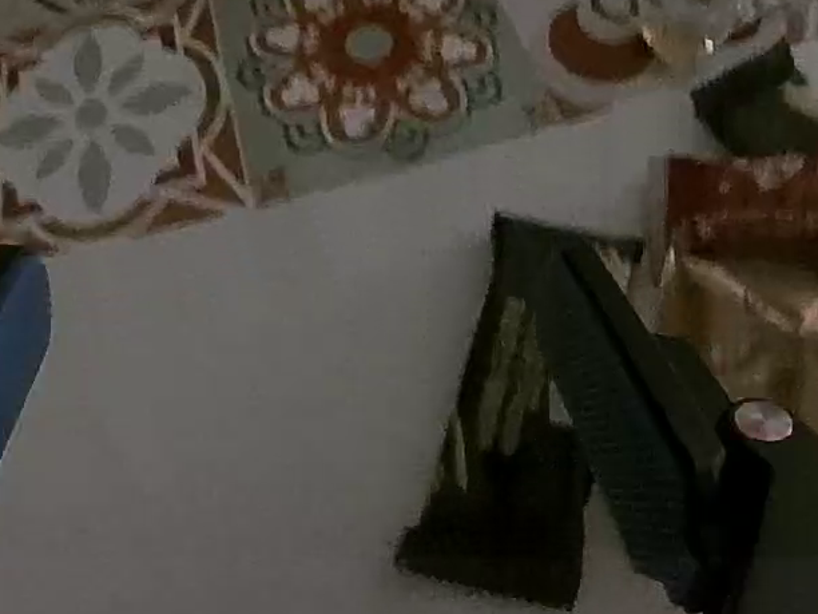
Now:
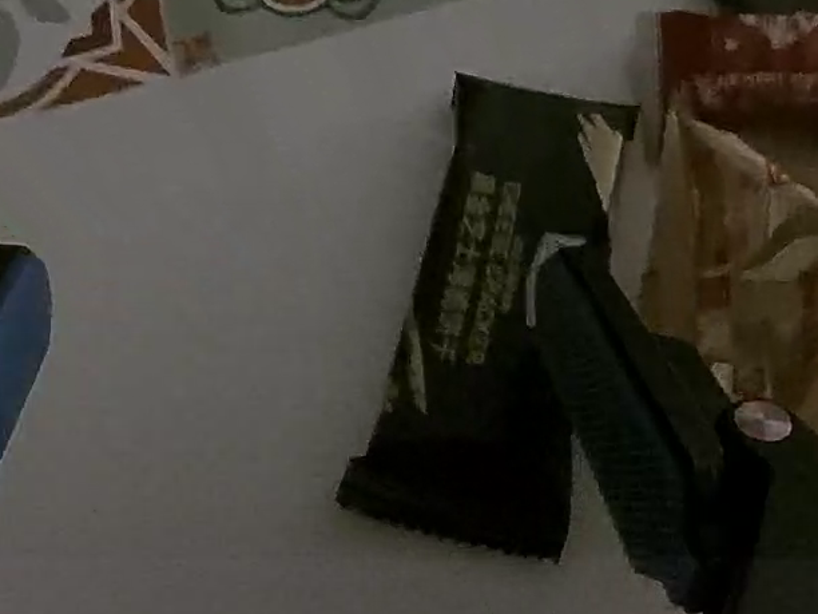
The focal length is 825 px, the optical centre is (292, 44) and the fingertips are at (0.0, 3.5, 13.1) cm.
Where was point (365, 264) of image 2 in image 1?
[416, 378]
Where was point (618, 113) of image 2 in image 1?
[628, 245]
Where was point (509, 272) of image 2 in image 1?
[536, 378]
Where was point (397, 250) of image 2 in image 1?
[443, 367]
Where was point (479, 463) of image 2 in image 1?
[509, 529]
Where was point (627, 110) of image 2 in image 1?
[636, 243]
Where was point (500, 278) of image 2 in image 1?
[528, 383]
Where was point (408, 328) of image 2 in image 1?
[452, 426]
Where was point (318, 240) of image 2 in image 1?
[377, 351]
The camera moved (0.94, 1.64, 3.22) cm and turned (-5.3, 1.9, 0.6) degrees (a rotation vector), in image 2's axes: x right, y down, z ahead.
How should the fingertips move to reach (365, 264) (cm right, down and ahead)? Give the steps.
Match in image 1: (416, 378)
Lens distortion: too large to triangulate
Estimated depth: about 15.6 cm
Right of the camera = (x - centre x) * depth / focal length = (365 - 292) * 15.6 / 825 = 1.4 cm
Down from the camera = (y - centre y) * depth / focal length = (264 - 44) * 15.6 / 825 = 4.2 cm
From the fingertips = (right, down, depth) - fingertips = (1.4, 4.2, 15.6) - (0.0, 3.5, 13.1) = (1.4, 0.7, 2.5) cm
Is that point where the fingertips would close? no
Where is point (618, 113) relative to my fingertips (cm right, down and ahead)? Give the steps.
Match in image 1: (628, 245)
Lens distortion: too large to triangulate
Estimated depth: about 15.5 cm
Right of the camera: about 6.5 cm
Down from the camera: about 1.4 cm
From the fingertips = (right, down, depth) - fingertips = (6.5, 1.4, 15.5) - (0.0, 3.5, 13.1) = (6.5, -2.1, 2.4) cm
Is that point where the fingertips would close? no
